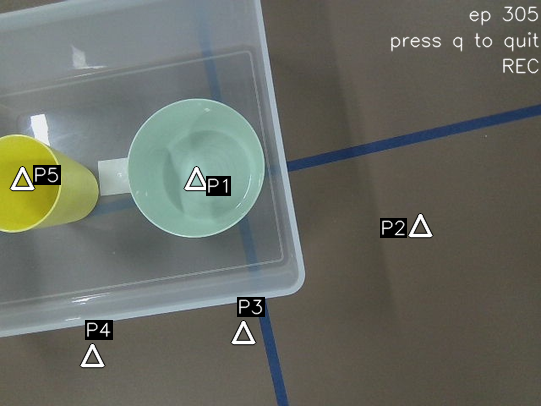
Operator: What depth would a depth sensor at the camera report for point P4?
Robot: 14.8 inches.
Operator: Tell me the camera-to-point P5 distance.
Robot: 14.0 inches.
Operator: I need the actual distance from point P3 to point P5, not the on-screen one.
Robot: 9.8 inches.
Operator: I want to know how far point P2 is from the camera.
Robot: 14.5 inches.
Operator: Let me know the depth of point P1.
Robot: 15.0 inches.
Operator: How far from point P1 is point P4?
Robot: 7.8 inches.
